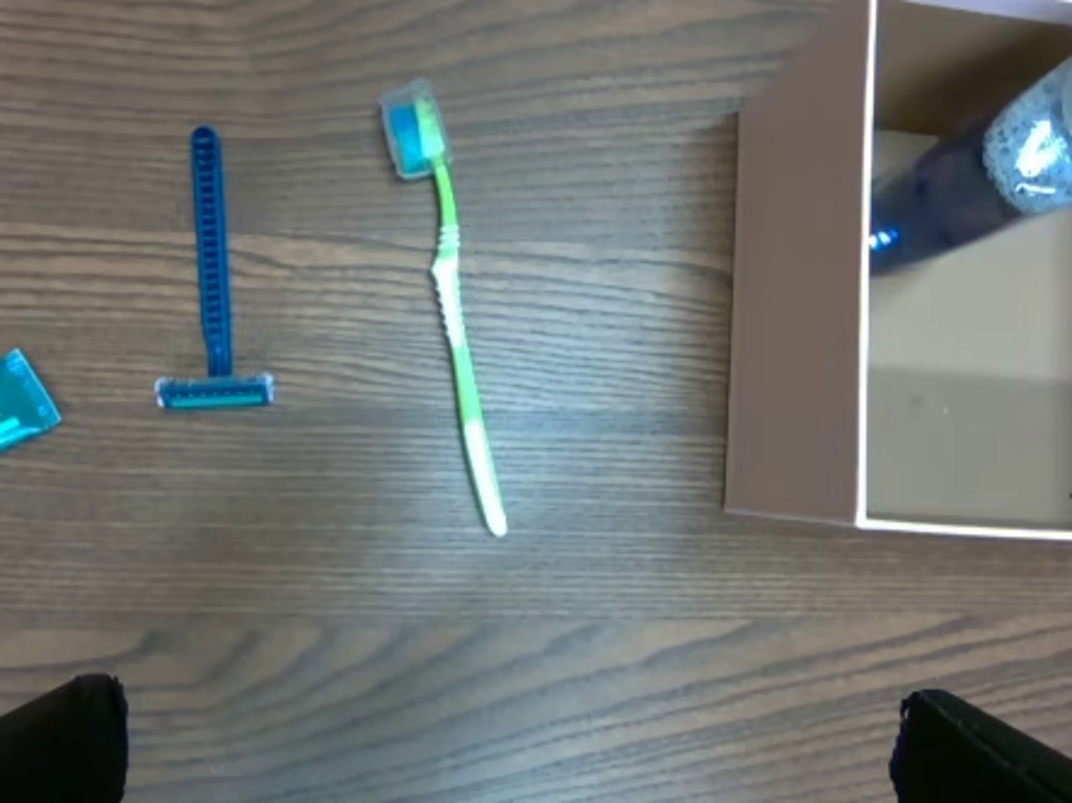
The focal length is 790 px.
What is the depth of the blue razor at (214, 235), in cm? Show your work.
True size: about 11.2 cm
Edges: (214, 131), (214, 407)
Apparent size = 407 - 131 = 276 px
Distance = focal length * true size / apparent size = 790 * 11.2 / 276 = 32.1 cm
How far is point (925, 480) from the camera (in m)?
0.36
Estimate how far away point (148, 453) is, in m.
0.31
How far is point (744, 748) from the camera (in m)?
0.34
